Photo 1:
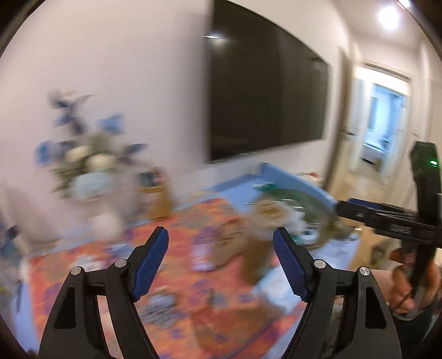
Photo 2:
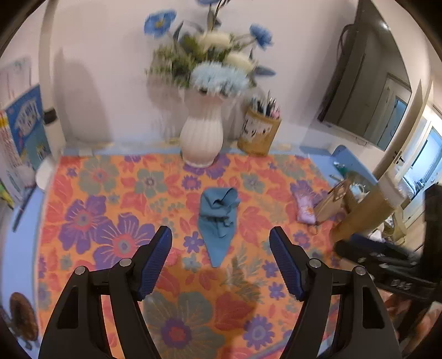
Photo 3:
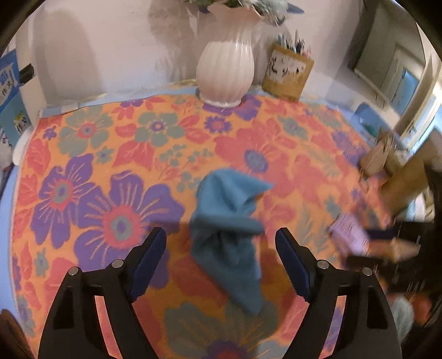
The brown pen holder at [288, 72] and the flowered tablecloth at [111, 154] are 14.0 inches apart.
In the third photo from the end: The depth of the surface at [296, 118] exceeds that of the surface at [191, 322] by 18.0 inches.
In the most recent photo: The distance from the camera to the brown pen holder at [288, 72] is 10.9 inches.
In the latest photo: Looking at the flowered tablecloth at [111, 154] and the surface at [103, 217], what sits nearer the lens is the surface at [103, 217].
